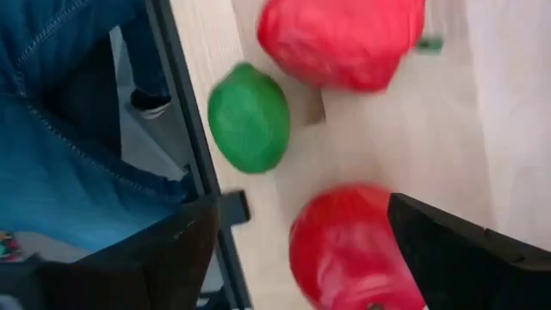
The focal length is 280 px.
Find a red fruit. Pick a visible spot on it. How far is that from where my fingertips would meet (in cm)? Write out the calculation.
Where the fingertips would meet: pixel (304, 204), depth ≈ 10.9 cm
Red fruit: pixel (337, 41), depth ≈ 12.2 cm
Forward = object depth - fingertip depth = 12.2 - 10.9 = 1.3 cm
Right of the fingertips ≈ 1.6 cm
Down from the fingertips ≈ -6.9 cm
Distance = √(forward² + right² + down²) = √(1.3² + 1.6² + (-6.9)²) = 7.2 cm
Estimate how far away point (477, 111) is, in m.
0.171
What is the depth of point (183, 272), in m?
0.076
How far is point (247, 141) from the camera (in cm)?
16.1
